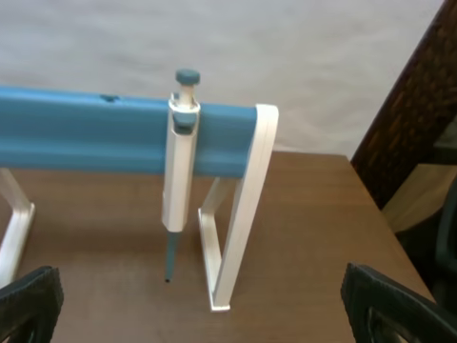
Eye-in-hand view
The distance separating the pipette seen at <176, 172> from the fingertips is 18.0 cm.
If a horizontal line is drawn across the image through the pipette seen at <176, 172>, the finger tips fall below it.
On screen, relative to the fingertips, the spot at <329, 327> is lower.
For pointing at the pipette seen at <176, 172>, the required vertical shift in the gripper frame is down.
